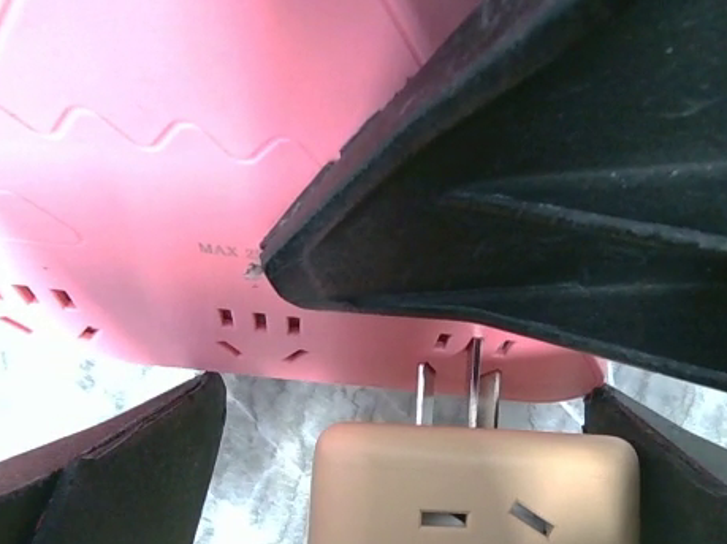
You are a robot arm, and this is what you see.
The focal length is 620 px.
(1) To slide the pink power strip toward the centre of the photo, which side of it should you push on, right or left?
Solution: left
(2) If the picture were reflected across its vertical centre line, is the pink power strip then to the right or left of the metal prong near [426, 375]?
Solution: right
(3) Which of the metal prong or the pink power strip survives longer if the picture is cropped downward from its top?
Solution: the metal prong
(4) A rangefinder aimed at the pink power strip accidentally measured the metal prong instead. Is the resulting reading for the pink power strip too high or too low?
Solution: too high
